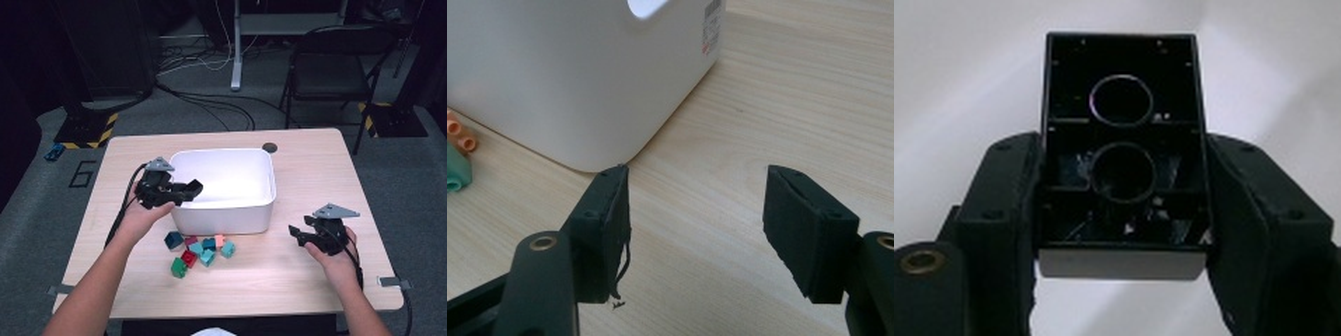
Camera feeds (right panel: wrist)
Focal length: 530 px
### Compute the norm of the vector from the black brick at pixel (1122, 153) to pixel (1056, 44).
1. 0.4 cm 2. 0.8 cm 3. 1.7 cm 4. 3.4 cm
4

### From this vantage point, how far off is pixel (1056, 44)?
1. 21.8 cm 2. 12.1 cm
2

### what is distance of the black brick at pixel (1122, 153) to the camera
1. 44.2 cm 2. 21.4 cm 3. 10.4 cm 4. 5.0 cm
3

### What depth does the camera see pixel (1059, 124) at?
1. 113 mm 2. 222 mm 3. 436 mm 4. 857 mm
1

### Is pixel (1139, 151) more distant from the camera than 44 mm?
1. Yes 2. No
1

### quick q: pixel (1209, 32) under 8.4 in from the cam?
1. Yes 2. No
2

